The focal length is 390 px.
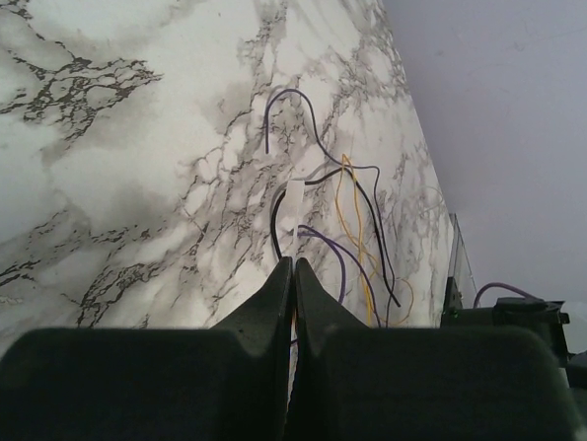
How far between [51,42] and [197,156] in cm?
7.5

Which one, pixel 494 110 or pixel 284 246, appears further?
pixel 494 110

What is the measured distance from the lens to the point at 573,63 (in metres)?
0.615

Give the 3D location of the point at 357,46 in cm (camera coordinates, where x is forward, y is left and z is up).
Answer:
(45.4, -7.6, 20.6)

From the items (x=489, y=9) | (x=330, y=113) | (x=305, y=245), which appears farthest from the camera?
(x=489, y=9)

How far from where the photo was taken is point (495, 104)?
686mm

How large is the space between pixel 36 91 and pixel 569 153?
0.796m

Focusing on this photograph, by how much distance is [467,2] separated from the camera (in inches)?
25.03

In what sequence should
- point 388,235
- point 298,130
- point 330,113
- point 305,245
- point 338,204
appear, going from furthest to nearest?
point 388,235 → point 330,113 → point 338,204 → point 298,130 → point 305,245

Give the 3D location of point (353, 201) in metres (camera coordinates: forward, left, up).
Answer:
(0.352, -0.055, 0.017)

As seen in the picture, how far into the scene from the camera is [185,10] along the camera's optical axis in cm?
20.8

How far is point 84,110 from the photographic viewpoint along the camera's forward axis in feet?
0.484

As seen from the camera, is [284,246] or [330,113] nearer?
[284,246]

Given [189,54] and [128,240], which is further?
[189,54]

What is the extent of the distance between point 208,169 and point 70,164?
0.071m

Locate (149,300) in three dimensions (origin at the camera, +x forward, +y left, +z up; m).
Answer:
(0.156, 0.058, -0.032)

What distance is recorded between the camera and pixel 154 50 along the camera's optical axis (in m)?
0.183

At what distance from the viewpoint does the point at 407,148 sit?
0.560 metres

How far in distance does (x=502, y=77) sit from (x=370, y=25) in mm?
294

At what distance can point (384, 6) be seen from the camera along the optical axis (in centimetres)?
62.3

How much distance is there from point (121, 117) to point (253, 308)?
11.1 centimetres

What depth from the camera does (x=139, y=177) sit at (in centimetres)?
16.3

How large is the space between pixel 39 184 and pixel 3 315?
0.139 ft
